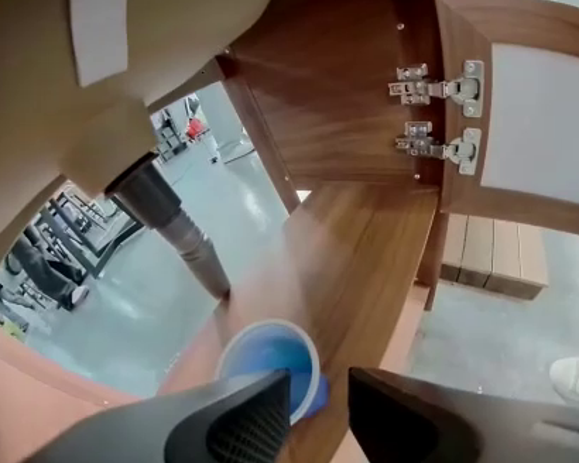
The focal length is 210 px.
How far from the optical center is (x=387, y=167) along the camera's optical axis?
1.030 feet

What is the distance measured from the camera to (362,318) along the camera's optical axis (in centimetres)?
18.7

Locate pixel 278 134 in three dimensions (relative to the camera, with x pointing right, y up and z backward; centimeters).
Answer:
(-2.3, 18.6, -40.7)

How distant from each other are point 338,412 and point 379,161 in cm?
33.6

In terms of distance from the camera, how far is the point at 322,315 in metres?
0.21

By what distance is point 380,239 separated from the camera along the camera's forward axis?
0.25m

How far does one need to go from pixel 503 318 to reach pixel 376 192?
0.55m

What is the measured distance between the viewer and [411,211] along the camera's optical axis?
10.52 inches

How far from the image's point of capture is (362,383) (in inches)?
2.84

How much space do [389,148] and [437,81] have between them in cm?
12.2

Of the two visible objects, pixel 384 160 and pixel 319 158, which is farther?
pixel 319 158

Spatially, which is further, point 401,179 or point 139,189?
point 401,179

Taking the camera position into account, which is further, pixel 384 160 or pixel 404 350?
pixel 404 350

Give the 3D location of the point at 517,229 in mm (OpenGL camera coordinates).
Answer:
(771, 43, -492)

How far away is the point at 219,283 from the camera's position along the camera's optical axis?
0.27m

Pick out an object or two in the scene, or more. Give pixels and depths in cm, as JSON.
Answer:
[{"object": "shelf", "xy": [359, 263], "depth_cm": 23.7}]

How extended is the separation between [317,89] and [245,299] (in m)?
0.32

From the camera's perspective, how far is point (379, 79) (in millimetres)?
236
